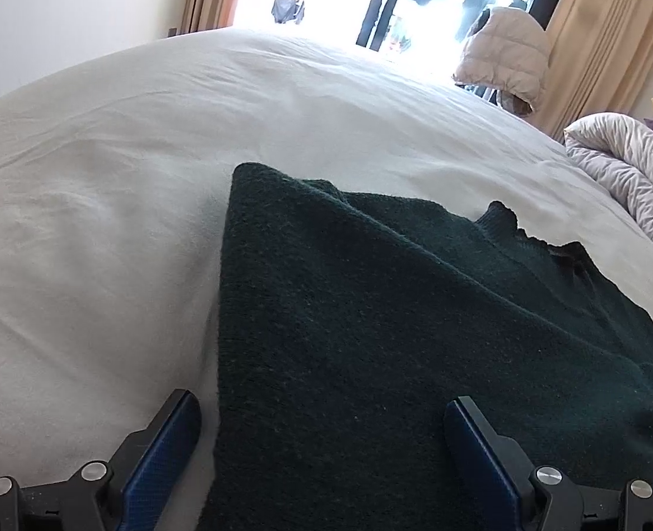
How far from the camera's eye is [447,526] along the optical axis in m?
0.08

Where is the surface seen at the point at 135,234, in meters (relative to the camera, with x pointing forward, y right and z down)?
(0.146, -0.084, -0.015)

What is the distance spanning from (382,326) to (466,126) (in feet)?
1.92

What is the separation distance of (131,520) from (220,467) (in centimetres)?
3.2

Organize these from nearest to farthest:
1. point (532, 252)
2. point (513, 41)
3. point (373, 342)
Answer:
point (373, 342), point (532, 252), point (513, 41)

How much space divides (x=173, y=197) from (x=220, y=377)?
0.373ft

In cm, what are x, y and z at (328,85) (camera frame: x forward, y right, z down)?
(46.8, 0.3, -25.4)

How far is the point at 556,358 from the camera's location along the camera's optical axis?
146 mm

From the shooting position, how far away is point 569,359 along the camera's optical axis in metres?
0.15

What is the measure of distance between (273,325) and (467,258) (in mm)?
124

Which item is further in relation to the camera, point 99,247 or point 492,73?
point 492,73

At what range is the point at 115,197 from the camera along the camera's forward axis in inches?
6.29

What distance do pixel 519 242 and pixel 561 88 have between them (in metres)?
2.25

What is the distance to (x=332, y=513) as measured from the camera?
3.05 inches

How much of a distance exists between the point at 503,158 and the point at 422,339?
506 mm

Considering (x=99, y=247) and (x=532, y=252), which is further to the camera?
(x=532, y=252)

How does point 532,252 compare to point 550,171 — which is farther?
point 550,171

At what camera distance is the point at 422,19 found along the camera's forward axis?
8.461 feet

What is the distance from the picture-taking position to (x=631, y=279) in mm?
376

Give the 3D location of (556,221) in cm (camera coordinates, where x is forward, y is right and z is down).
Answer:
(39.1, 28.9, -6.3)

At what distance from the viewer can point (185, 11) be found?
65.04 inches

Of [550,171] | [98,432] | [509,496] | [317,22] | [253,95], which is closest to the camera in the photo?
[509,496]

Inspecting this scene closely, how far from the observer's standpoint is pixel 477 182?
355mm
